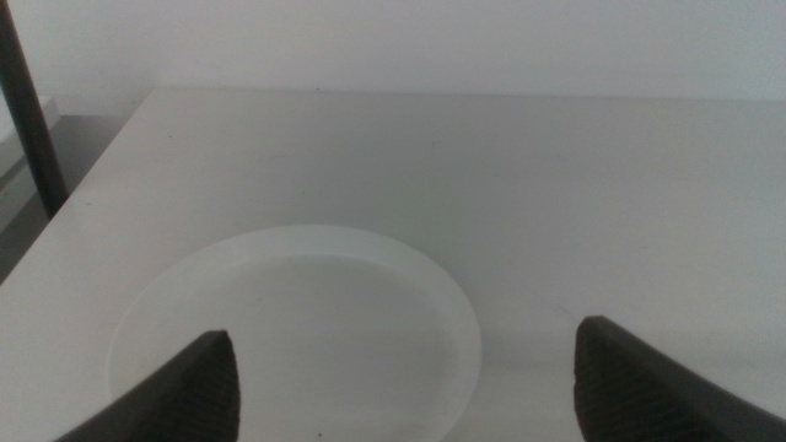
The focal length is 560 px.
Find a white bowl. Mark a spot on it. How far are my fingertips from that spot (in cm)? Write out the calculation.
Where the fingertips would meet: pixel (411, 366), depth ≈ 11.9 cm
White bowl: pixel (295, 332), depth ≈ 32.3 cm
Forward = object depth − fingertip depth = 32.3 − 11.9 = 20.4 cm
Right of the fingertips ≈ -6.0 cm
Down from the fingertips ≈ 3.3 cm
Total distance = √(forward² + right² + down²) = √(20.4² + (-6.0)² + 3.3²) = 21.5 cm
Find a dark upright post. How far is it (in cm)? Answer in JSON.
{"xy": [30, 117], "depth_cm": 38.4}
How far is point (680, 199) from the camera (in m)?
0.47
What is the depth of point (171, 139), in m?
0.53
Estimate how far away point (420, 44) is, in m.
0.60
